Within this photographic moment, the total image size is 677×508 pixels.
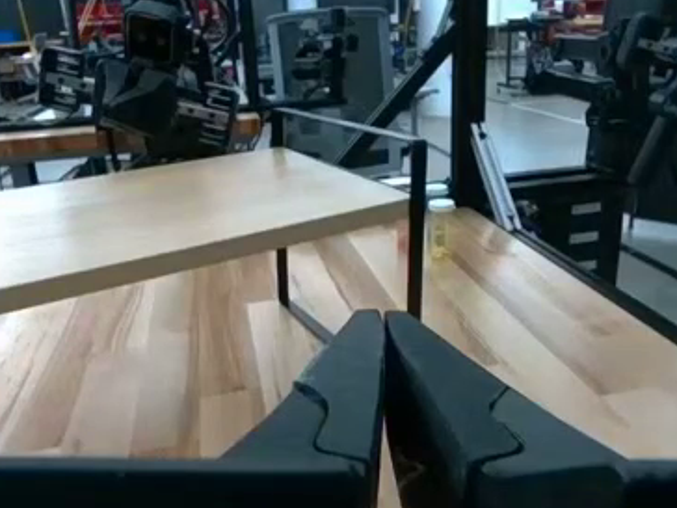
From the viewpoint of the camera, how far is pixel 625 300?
1.711 ft

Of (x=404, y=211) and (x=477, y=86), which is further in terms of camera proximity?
(x=477, y=86)

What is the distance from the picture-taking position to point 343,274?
60.6cm

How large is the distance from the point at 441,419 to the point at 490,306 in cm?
47.6

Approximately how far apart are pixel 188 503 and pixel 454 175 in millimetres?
773

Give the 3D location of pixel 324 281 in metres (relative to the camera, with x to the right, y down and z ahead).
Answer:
(-0.014, 0.027, 0.593)

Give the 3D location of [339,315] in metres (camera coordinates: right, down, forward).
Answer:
(0.001, 0.053, 0.528)

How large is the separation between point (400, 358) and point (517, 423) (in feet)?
0.076

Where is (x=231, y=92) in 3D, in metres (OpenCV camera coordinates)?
(-0.098, -0.149, 0.547)

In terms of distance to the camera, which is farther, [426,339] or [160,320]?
[160,320]

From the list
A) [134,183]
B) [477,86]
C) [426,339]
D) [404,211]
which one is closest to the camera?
[426,339]

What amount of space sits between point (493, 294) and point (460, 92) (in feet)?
0.990

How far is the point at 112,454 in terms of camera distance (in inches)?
14.66

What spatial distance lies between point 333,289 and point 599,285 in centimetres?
24.5

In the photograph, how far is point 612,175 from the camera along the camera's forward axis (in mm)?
807

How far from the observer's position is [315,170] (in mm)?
423

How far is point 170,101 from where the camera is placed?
0.532 metres

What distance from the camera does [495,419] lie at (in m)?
0.066

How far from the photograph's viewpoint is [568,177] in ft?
2.654

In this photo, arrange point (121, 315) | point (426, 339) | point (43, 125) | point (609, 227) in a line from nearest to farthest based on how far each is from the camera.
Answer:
point (426, 339)
point (121, 315)
point (609, 227)
point (43, 125)

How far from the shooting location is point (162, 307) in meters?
0.562

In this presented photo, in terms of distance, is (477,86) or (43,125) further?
(43,125)

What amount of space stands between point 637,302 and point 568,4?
439.6 cm
